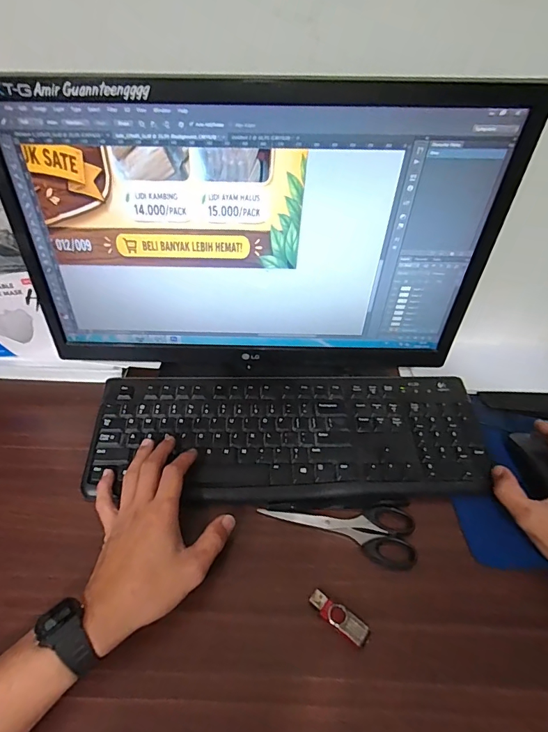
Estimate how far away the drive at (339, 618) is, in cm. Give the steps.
Edges: (311, 594), (367, 640)
Actual span ≈ 6.2 cm
Span in the image = sqrt((367 - 311)^2 + (640 - 594)^2) = 72 px
Focal length ≈ 420 px
Distance = focal length * actual span / span in the image = 420 * 6.2 / 72 = 36.2 cm
